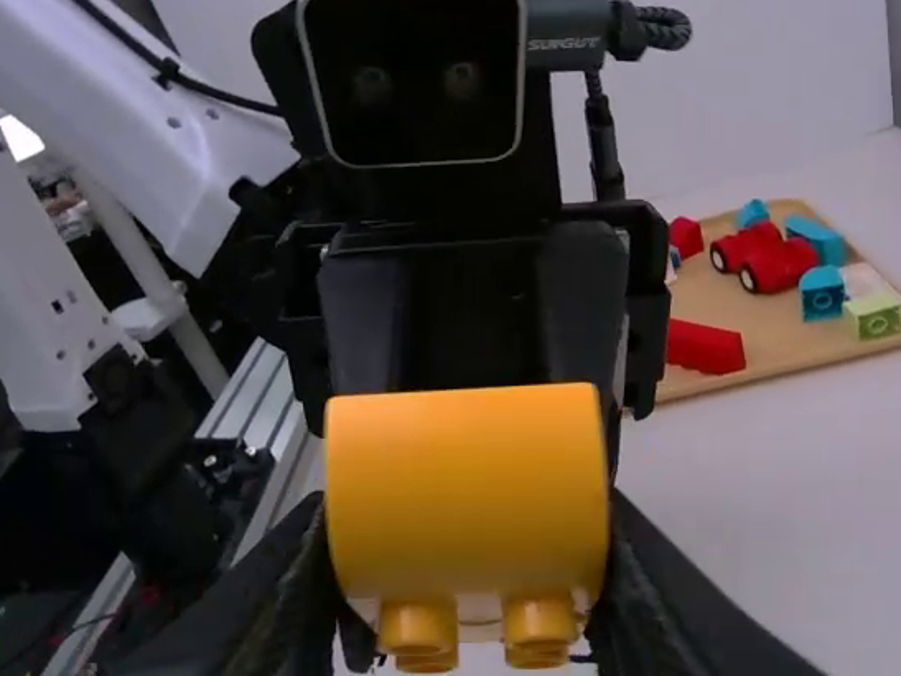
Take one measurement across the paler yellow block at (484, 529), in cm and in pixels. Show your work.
True span ~ 3.2 cm
Edge pixels: (330, 538), (606, 523)
Span in the image = sqrt((606 - 330)**2 + (538 - 523)**2) = 276 px
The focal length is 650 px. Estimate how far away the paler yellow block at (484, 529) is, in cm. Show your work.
Depth = focal length * true span / span in the image = 650 * 3.2 / 276 = 7.5 cm
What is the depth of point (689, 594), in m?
0.06
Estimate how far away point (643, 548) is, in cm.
7.2
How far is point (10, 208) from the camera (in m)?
0.34
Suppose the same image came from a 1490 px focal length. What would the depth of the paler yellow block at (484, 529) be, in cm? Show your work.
Depth = focal length * true span / span in the image = 1490 * 3.2 / 276 = 17.3 cm
